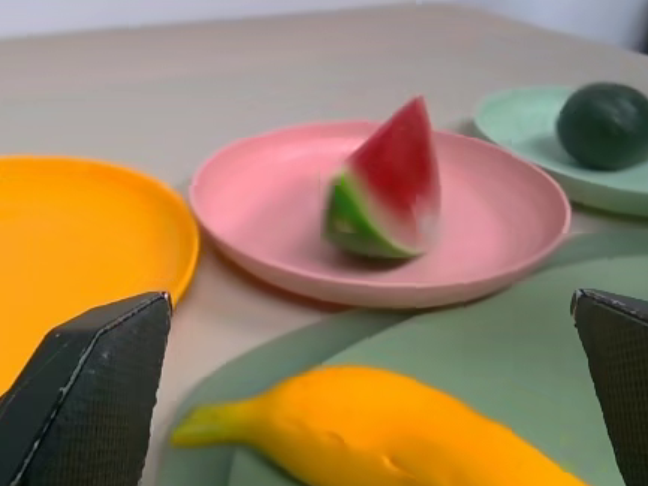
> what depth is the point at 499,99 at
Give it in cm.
46.9 cm
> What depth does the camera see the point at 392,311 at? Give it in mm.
256 mm
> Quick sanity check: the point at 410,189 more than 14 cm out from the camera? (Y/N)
Y
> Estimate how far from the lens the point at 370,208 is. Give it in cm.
25.8 cm
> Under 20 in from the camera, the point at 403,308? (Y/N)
Y
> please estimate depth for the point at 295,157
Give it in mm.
381 mm
